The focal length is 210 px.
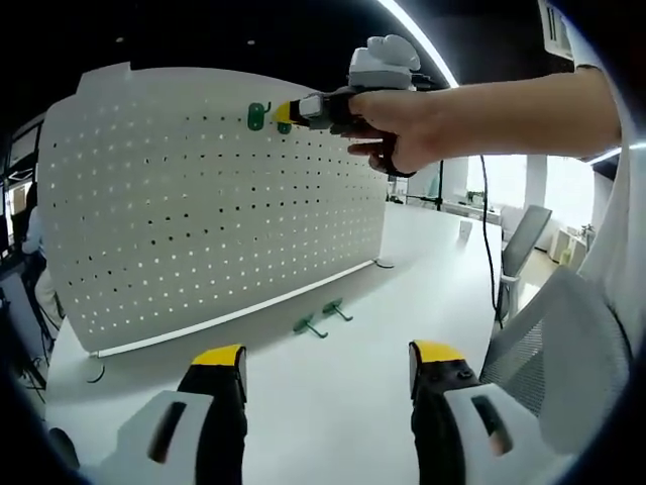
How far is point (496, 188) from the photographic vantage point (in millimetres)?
3781

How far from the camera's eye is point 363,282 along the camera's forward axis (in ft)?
1.558

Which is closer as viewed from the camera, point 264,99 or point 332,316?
point 264,99

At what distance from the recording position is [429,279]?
0.490 metres

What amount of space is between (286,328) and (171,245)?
21.2 centimetres

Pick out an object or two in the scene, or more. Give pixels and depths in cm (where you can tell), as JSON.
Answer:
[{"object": "office chair", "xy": [526, 241]}, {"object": "white table", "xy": [343, 403], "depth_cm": 19.1}, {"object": "green hook", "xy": [259, 116], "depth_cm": 26.2}, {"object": "white pegboard", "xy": [203, 202], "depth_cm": 24.8}]

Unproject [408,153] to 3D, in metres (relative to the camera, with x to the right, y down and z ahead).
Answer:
(0.074, -0.084, 0.169)

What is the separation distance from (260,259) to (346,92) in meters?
0.271

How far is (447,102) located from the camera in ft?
0.378

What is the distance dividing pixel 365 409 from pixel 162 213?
33.6 centimetres

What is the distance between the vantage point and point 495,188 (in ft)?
12.467

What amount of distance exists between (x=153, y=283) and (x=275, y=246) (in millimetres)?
206

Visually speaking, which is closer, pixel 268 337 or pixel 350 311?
pixel 268 337

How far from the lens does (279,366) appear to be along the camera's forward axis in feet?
0.792

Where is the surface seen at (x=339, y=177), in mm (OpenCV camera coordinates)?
(28, -139, 411)

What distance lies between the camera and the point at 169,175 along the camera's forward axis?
0.203 metres

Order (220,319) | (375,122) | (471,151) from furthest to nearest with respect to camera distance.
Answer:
(220,319)
(375,122)
(471,151)

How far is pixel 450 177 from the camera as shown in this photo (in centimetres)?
437.3
